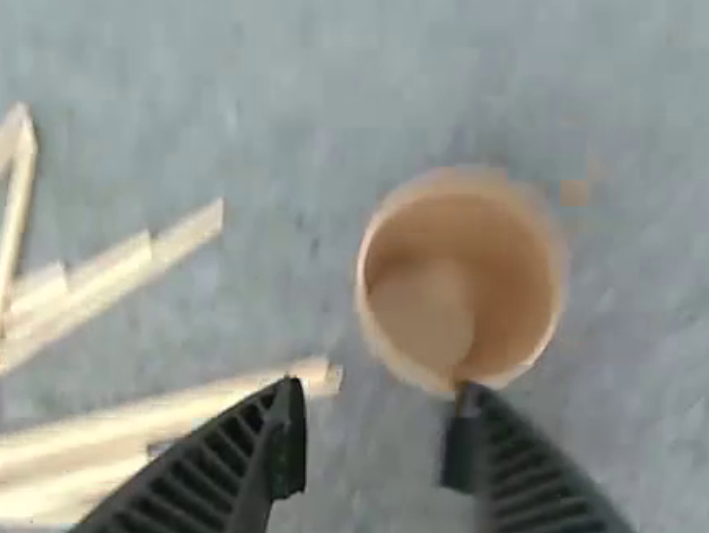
Q1. Depth of the point at (27, 344) from the viewer, in centimeters? Number only.
A1. 31.7

Q2. Give me the range from the camera to the point at (568, 522). (Unit: centimeters) Number only.
A2. 9.6

Q3. How far off is the point at (507, 390) from whoever took this picture, in centimeters? Number only.
A3. 34.1

Q4. What's the distance to the point at (107, 200) from the camera position, in centimeters? Number only.
A4. 33.4

Q5. Now find how far the point at (27, 344) is from the point at (568, 522). (Unit: centimeters) Number only.
A5. 27.7

Q6. please estimate depth for the point at (201, 317)
(Unit: centimeters) Number only.
A6. 32.9

